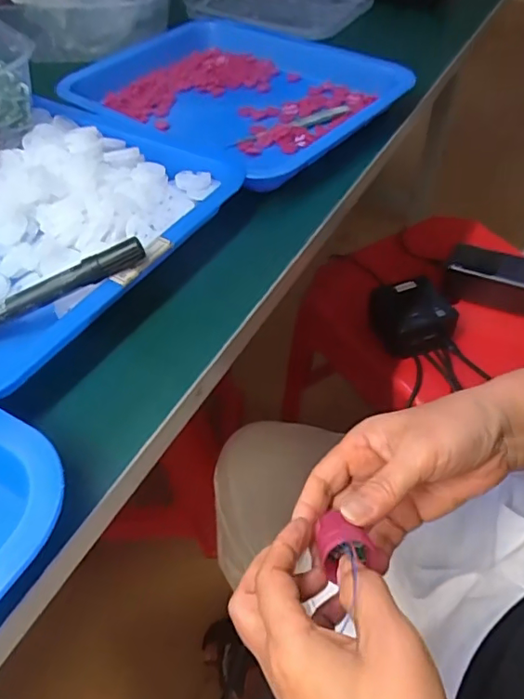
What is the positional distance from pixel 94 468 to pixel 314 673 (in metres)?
0.14

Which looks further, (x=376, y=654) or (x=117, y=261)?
(x=117, y=261)

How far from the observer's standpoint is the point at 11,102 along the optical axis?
0.42 meters

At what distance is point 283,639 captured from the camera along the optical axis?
235mm

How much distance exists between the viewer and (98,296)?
326mm

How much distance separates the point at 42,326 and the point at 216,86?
0.33 metres

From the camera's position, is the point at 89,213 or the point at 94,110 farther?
the point at 94,110

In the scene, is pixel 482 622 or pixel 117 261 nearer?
pixel 117 261

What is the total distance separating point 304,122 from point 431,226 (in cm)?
34.9

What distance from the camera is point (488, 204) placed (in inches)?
68.27

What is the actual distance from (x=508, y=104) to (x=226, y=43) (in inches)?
39.11

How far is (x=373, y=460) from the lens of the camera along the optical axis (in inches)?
13.15

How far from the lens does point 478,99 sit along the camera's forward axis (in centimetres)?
128.5

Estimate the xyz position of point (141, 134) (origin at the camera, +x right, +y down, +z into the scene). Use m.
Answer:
(-0.098, -0.176, 0.441)

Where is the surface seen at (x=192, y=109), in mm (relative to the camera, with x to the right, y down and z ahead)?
(-66, -228, 511)

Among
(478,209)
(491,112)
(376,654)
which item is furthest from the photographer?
(478,209)

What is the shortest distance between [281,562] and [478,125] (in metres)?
1.41

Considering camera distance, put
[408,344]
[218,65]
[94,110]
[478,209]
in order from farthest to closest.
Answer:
1. [478,209]
2. [408,344]
3. [218,65]
4. [94,110]

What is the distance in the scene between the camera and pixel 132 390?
32.2cm

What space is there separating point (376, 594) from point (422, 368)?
0.40 m

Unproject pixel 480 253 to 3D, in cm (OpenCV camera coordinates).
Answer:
(27.0, -11.9, 66.6)

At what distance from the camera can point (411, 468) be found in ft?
0.99

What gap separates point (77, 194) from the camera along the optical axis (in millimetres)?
386
